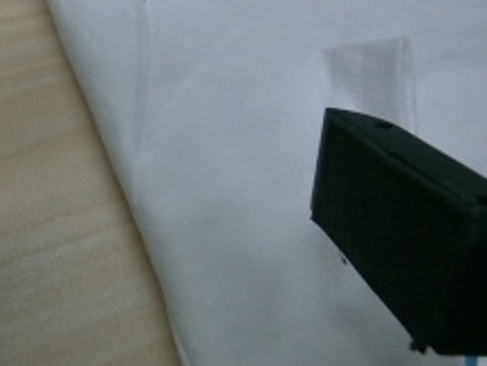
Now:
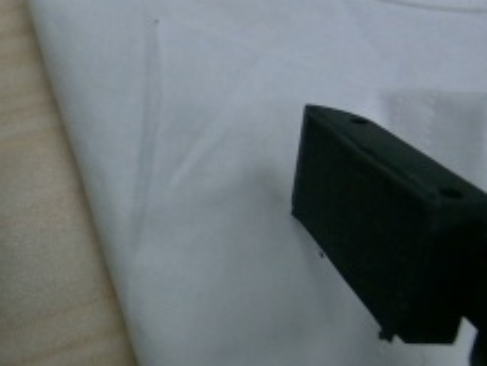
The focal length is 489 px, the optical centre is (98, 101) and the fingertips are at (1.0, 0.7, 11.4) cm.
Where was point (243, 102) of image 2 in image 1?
[215, 56]
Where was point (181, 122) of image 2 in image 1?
[167, 69]
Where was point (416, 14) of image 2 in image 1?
out of view
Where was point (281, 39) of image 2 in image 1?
[244, 12]
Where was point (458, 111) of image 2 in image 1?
[379, 53]
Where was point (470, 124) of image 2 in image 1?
[386, 61]
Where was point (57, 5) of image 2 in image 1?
out of view
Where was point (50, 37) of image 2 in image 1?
[62, 11]
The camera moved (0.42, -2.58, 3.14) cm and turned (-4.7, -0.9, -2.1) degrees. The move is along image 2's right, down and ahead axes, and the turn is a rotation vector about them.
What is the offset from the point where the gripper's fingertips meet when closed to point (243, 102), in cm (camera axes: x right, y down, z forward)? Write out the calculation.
Same point in image 1: (215, 56)
Lens distortion: small
Without the rotation = (215, 56) rotated by (4.7, 0.9, 2.1) degrees = (227, 19)
Disparity in y = 19 - 102 = -83 px
Pixels from centre = 19 - 101 = -82 px
Depth = (focal length * move down - pixels from centre * move ahead) / disparity = (489 * (-2.58) - (-82) * 3.14) / (-83) = (-1261.62 - (-257.48)) / (-83) = -1004.14 / (-83) = 12.1 cm
Right of the camera = (x - centre x) * depth / focal length = (243 - 98) * 12.1 / 489 = 3.6 cm
Down from the camera = (y - centre y) * depth / focal length = (102 - 101) * 12.1 / 489 = 0.0 cm
Offset = (right, down, depth) - fingertips = (3.6, 0.0, 12.1) - (1.0, 0.7, 11.4) = (2.6, -0.7, 0.7) cm
Between the fingers? maybe
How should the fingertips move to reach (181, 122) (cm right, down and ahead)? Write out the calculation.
Same point in image 1: (167, 69)
Lens distortion: small
Without the rotation = (167, 69) rotated by (4.7, 0.9, 2.1) degrees = (177, 31)
Disparity in y = 31 - 122 = -91 px
Pixels from centre = 31 - 101 = -70 px
Depth = (focal length * move down - pixels from centre * move ahead) / disparity = (489 * (-2.58) - (-70) * 3.14) / (-91) = (-1261.62 - (-219.8)) / (-91) = -1041.82 / (-91) = 11.4 cm
Right of the camera = (x - centre x) * depth / focal length = (181 - 98) * 11.4 / 489 = 1.9 cm
Down from the camera = (y - centre y) * depth / focal length = (122 - 101) * 11.4 / 489 = 0.5 cm
Offset = (right, down, depth) - fingertips = (1.9, 0.5, 11.4) - (1.0, 0.7, 11.4) = (0.9, -0.2, 0.0) cm
Between the fingers? yes
